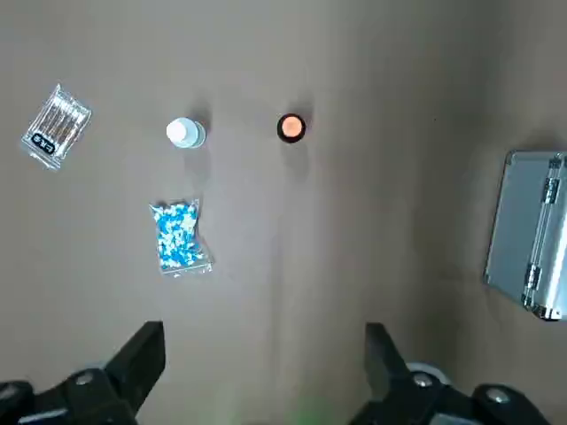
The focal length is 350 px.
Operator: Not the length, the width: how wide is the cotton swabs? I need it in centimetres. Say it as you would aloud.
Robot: eight centimetres
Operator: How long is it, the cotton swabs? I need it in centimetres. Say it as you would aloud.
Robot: thirteen centimetres
